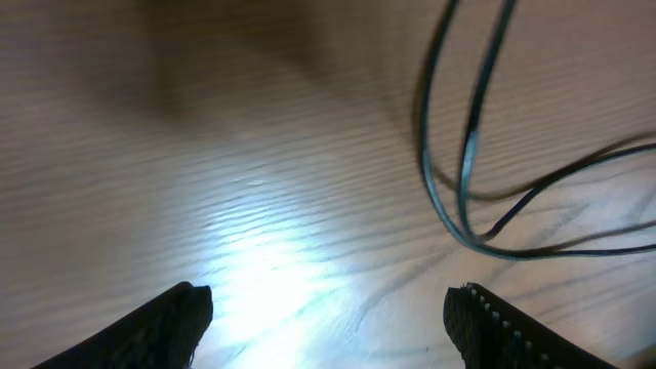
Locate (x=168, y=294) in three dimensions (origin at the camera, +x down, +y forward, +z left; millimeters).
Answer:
(27, 83, 40)

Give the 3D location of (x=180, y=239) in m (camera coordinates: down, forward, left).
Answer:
(0.028, 0.174, 0.078)

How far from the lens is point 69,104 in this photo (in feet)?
0.482

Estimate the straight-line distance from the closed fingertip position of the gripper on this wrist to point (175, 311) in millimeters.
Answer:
40

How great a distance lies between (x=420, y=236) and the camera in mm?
213

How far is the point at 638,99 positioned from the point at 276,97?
10.06 inches

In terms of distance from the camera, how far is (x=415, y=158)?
0.199 meters

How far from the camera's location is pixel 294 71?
6.65 inches

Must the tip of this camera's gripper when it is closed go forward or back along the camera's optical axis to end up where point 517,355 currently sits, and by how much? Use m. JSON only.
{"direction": "back", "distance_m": 0.027}

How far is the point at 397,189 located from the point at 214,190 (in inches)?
4.09

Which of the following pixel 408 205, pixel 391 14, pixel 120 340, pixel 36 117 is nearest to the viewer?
pixel 120 340

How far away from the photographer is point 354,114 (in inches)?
7.19

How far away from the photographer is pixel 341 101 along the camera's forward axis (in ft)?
0.587

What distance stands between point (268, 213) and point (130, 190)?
0.068m

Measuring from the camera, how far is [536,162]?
224 mm

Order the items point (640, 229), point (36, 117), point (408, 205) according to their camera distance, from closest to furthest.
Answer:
point (36, 117), point (408, 205), point (640, 229)

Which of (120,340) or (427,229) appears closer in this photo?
(120,340)

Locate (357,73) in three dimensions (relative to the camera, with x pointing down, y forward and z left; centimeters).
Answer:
(-6.0, 17.7, -1.4)

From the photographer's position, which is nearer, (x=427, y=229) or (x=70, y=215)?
(x=70, y=215)

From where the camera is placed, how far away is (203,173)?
0.555 ft

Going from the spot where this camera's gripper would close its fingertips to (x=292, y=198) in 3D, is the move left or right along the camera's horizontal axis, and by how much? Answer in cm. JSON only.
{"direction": "left", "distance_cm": 2.0}

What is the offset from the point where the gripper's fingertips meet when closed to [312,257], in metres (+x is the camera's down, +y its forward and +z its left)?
(0.009, 0.101, 0.010)

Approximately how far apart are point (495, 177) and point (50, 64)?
0.246m

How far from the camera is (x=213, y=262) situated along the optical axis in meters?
0.181

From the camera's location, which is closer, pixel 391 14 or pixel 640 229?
pixel 391 14

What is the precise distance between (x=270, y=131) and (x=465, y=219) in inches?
5.46

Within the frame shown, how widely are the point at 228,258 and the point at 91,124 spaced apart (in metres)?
0.092
